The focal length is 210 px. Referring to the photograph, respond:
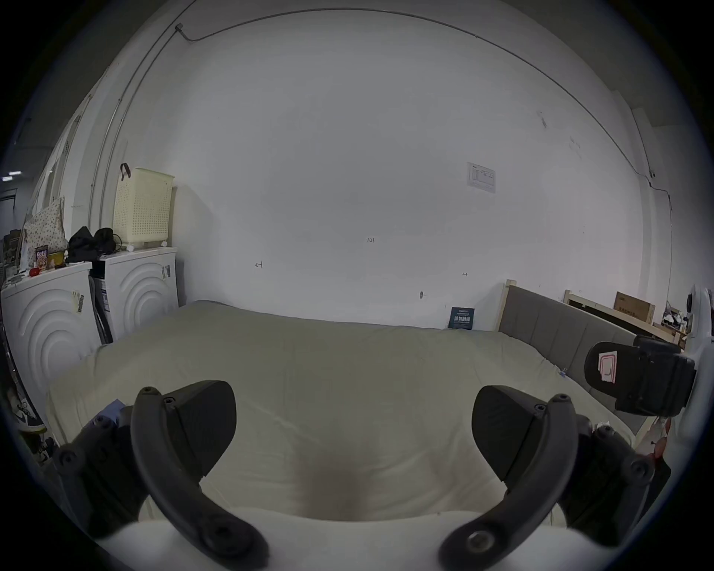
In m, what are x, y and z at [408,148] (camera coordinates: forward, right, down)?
(1.035, 0.297, -0.805)

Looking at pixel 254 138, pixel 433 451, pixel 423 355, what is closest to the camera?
pixel 433 451

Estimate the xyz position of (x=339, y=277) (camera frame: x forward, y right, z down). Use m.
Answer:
(1.184, -0.102, -0.050)

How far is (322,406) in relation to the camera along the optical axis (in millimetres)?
504

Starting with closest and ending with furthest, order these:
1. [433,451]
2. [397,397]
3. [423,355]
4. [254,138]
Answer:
1. [433,451]
2. [397,397]
3. [423,355]
4. [254,138]

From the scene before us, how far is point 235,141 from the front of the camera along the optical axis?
0.990 meters

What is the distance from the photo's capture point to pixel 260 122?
970mm

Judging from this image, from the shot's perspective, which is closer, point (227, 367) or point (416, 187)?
point (227, 367)

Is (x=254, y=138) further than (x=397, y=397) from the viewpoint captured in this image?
Yes

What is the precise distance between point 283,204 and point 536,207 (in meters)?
1.721

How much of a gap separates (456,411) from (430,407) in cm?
8.3

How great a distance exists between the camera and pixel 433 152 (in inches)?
40.96

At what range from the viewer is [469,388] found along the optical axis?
60.7 centimetres

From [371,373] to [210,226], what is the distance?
1271 mm

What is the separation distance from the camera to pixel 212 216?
3.578 ft

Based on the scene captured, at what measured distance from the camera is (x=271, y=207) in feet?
3.592

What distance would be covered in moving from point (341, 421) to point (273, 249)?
98.9 cm

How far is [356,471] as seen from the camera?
1.050ft

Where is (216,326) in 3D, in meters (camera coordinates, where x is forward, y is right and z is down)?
(0.849, -0.667, 0.190)

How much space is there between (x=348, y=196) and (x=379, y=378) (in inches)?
36.29

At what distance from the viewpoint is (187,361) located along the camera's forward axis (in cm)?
53.9

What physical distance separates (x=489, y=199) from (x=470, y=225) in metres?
0.247

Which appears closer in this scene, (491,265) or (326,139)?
(326,139)
